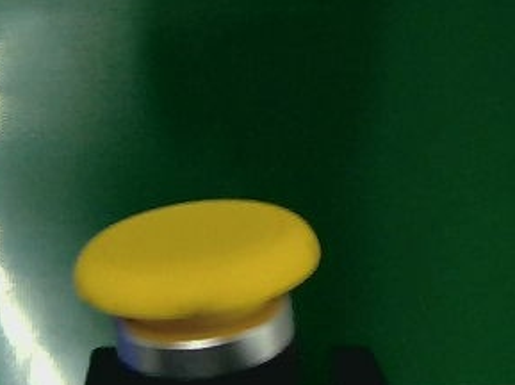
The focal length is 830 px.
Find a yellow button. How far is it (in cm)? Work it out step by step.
Location: (204, 261)
Edge pixels: (77, 261), (318, 261)
Span in the image = 318 - 77 = 241 px
True span: about 4.1 cm
Depth = focal length * true span / span in the image = 830 * 4.1 / 241 = 14.1 cm
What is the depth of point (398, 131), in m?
0.266
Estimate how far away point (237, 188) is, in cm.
26.8
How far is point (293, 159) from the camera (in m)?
0.267
